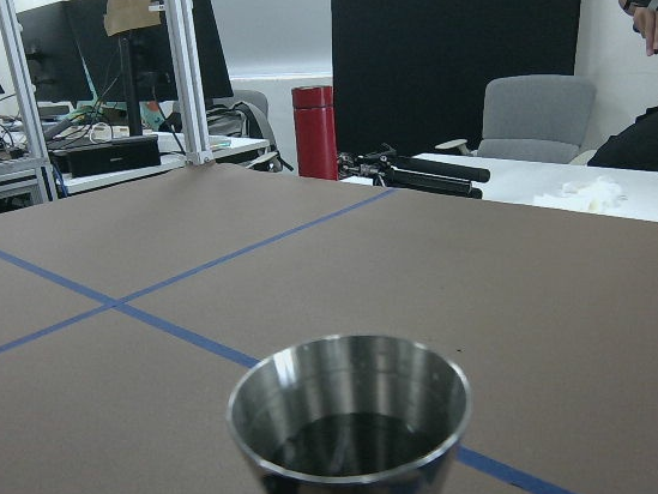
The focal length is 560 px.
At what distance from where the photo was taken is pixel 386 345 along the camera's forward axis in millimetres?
128

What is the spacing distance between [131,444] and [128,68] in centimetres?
165.0

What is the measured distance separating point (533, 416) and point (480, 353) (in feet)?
0.21

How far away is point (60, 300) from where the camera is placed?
0.46 metres

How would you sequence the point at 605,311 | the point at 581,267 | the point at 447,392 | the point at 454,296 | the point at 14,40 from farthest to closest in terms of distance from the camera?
the point at 14,40
the point at 581,267
the point at 454,296
the point at 605,311
the point at 447,392

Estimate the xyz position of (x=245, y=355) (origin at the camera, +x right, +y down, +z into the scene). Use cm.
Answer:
(-5.3, 6.9, 35.7)

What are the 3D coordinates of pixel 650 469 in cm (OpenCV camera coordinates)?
(14.1, 9.8, 23.8)

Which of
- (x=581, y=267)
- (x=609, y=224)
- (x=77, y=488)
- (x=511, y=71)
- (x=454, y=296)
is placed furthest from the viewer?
(x=511, y=71)

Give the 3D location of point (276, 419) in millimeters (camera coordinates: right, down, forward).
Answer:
(-12, 38, 124)

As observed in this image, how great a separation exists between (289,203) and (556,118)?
1747 millimetres

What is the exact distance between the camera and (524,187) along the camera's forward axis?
42.78 inches

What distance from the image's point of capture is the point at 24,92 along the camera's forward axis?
127.9 cm

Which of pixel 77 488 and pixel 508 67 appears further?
pixel 508 67

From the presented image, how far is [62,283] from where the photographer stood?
49.5cm

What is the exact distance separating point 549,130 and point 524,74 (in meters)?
0.29

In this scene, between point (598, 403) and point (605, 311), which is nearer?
point (598, 403)

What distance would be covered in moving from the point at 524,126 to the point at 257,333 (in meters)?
2.06

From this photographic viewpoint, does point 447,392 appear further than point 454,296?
No

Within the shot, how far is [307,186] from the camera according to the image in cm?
77.2

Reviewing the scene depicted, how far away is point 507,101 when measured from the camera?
2.20m

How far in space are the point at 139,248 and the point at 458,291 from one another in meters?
0.33

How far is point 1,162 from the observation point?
131.7cm

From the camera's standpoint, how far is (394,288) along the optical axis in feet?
1.44
